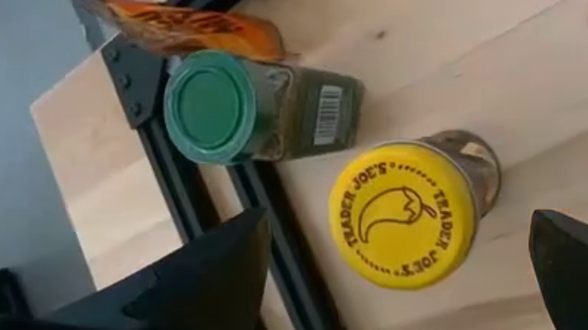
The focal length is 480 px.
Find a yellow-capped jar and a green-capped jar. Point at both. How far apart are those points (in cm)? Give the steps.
Yellow-capped jar: at (406, 216), depth ≈ 15.5 cm
Green-capped jar: at (216, 109), depth ≈ 18.2 cm
Offset across the image ≈ 7.7 cm
Depth offset = 18.2 − 15.5 = 2.7 cm
Straight-line distance = √(offset across the image² + depth offset²) = √(7.7² + 2.7²) = 8.2 cm
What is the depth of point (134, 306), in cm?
6.2
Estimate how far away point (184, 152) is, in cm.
18.9
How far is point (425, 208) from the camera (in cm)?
15.3
